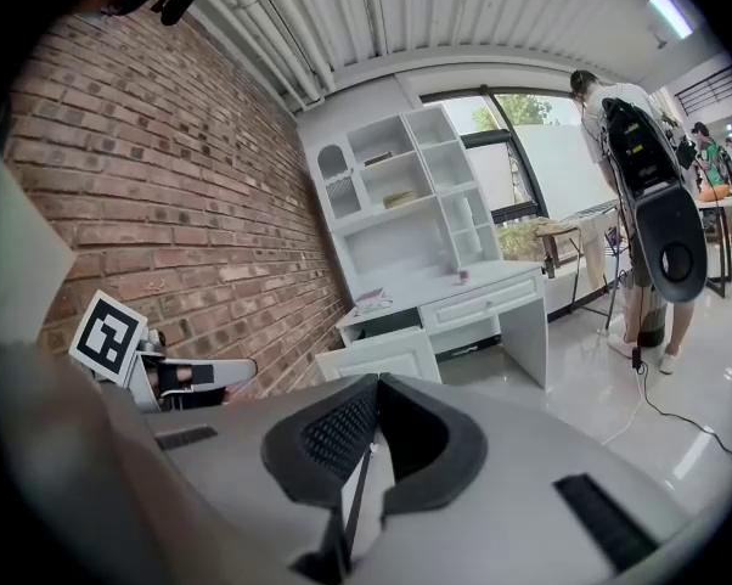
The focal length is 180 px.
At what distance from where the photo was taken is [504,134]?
1.213 m

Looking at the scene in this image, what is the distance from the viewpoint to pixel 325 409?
2.71 inches

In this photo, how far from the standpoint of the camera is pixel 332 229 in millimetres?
1126

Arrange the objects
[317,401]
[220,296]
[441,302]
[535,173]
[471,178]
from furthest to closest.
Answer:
[535,173] → [471,178] → [441,302] → [220,296] → [317,401]

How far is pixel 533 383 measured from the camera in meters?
0.824

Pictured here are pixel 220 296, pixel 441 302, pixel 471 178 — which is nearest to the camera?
pixel 220 296

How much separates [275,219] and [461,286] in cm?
92.8

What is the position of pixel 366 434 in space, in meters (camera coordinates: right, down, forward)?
(-0.001, 0.081, 0.091)

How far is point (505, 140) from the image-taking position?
1250mm

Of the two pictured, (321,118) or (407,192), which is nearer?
(407,192)

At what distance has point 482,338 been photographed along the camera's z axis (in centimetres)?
134.3

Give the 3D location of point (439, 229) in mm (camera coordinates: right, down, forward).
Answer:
(512, -442, 1187)

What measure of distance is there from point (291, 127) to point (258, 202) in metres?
1.137

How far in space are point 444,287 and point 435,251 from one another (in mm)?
576

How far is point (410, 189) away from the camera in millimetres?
1211

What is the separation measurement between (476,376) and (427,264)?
90.5 centimetres

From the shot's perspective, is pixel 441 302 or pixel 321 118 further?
pixel 321 118

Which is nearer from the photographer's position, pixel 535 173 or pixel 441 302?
pixel 441 302

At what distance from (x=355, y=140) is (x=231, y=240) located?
1142 mm

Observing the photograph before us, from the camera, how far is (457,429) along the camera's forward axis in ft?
0.165

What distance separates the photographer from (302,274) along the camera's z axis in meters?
0.931

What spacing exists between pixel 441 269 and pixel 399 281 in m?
0.326

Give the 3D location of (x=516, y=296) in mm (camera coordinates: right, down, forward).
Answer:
(661, 21, 671)
